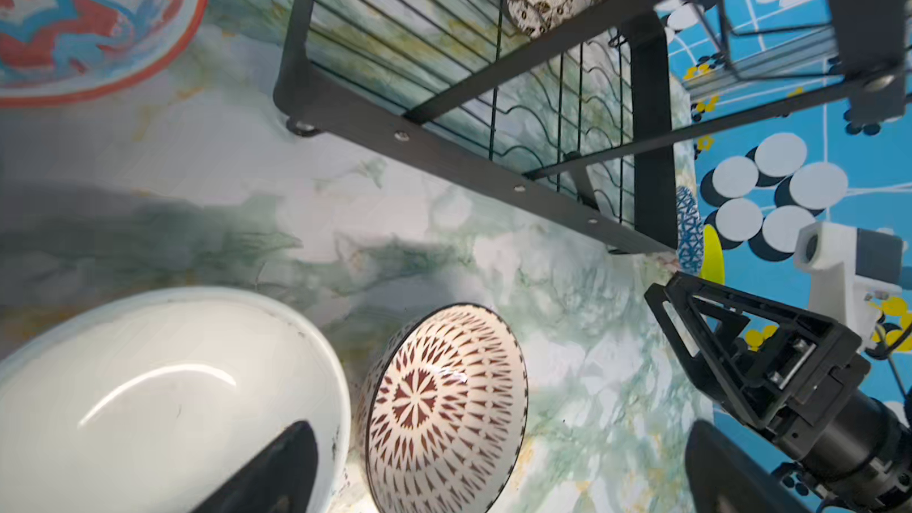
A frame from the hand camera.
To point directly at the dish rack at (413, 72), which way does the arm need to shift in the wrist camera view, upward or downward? up
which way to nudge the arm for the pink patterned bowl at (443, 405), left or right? left
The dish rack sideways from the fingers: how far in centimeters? left: 6.2 cm
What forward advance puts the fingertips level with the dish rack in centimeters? 25.1 cm
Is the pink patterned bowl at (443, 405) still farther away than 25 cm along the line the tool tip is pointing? no
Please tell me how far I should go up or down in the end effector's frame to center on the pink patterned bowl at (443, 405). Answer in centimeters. down: 13.6 cm
